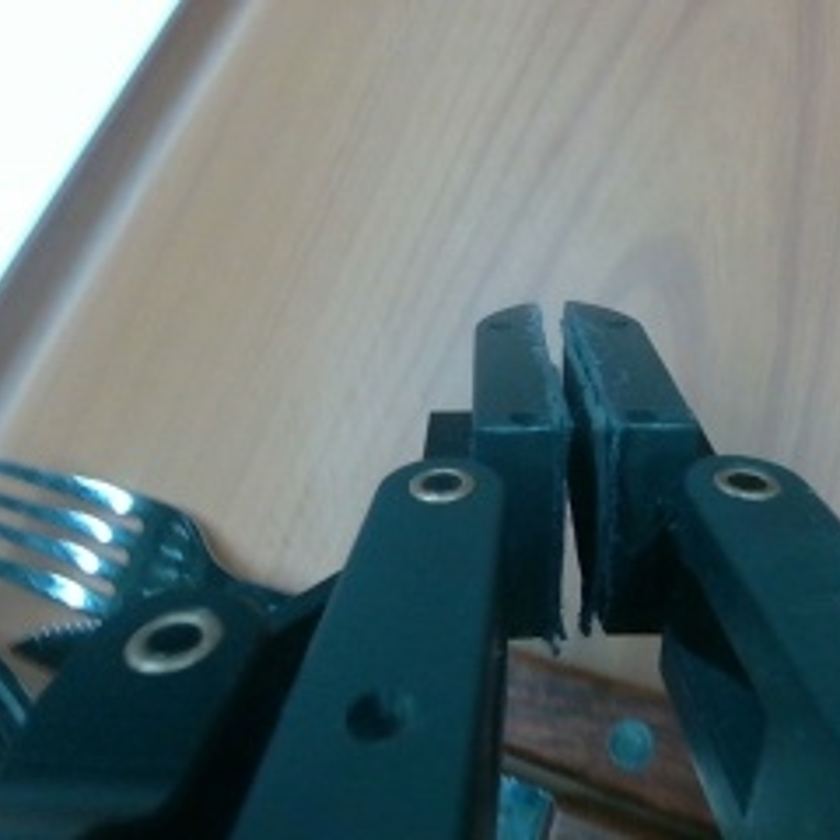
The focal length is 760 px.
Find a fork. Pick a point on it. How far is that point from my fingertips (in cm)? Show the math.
Where the fingertips would meet: at (545, 387), depth ≈ 10.8 cm
Fork: at (82, 526), depth ≈ 14.8 cm
Forward = object depth − fingertip depth = 14.8 − 10.8 = 4.0 cm
Right of the fingertips ≈ -8.9 cm
Down from the fingertips ≈ 2.5 cm
Distance = √(forward² + right² + down²) = √(4.0² + (-8.9)² + 2.5²) = 10.1 cm
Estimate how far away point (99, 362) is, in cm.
16.5
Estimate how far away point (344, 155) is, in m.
0.17
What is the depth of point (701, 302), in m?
0.13
